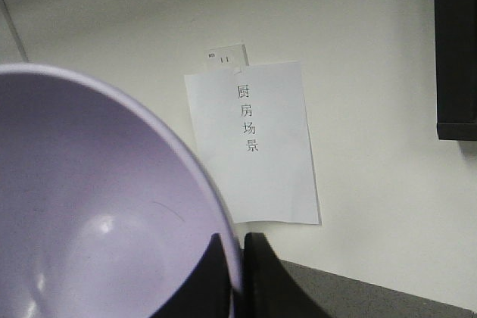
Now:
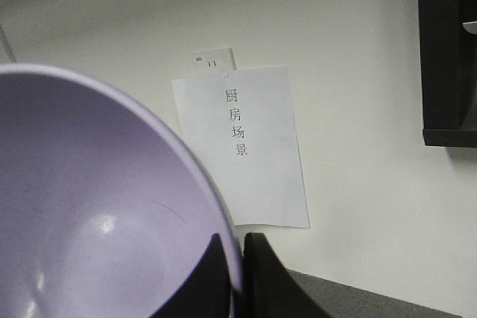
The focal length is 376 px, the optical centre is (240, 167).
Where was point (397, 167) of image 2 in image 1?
[409, 162]
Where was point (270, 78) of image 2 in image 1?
[283, 74]
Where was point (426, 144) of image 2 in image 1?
[440, 138]
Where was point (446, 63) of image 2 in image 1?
[461, 57]
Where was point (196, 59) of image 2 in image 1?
[208, 55]
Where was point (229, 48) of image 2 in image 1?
[242, 44]
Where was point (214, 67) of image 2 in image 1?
[227, 62]
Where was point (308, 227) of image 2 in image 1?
[319, 224]
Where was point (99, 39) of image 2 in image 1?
[111, 36]
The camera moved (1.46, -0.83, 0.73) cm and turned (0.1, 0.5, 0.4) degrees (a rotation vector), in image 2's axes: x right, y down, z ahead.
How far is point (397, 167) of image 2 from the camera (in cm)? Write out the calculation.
Match in image 1: (409, 162)
Lens distortion: small
With the camera's turn undone = (409, 162) rotated by (-0.1, -0.5, -0.4) degrees = (405, 162)
Shift in x = 405 - 397 = 8 px, too small to triangulate
Depth by eye ≈ 54.4 cm
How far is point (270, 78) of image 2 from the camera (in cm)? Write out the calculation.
Match in image 1: (283, 74)
Lens distortion: small
With the camera's turn undone = (283, 74) rotated by (-0.1, -0.5, -0.4) degrees = (279, 74)
Shift in x = 279 - 270 = 9 px, too small to triangulate
Depth by eye ≈ 60.0 cm
